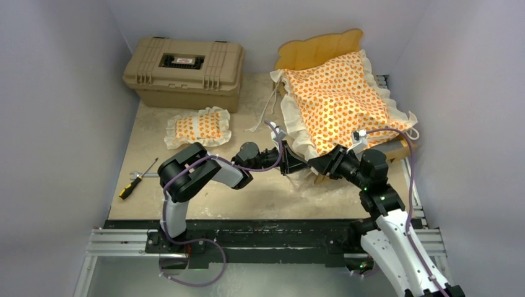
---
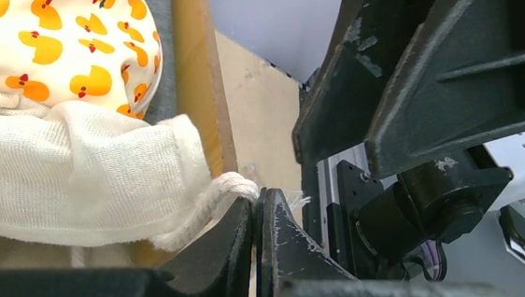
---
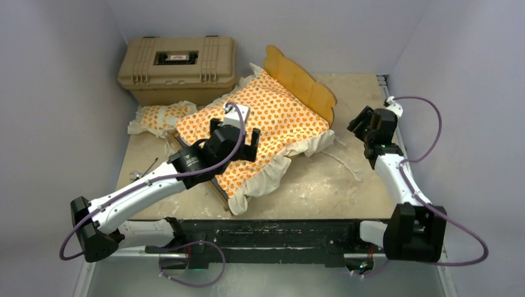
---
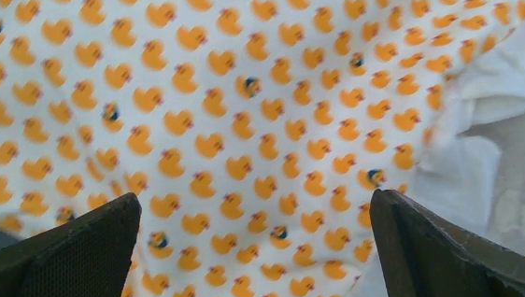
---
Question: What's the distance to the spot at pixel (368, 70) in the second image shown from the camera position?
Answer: 15.6 cm

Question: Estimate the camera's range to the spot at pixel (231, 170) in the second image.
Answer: 20.9 cm

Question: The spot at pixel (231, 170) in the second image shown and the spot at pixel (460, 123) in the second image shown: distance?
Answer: 11.6 cm

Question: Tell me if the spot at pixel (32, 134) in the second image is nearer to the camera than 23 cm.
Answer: yes

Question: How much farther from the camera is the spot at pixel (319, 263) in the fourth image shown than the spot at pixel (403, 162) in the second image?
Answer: 14.1 cm

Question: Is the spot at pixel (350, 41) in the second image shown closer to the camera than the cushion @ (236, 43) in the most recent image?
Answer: yes

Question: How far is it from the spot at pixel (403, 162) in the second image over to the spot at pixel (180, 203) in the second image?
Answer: 8.9 cm

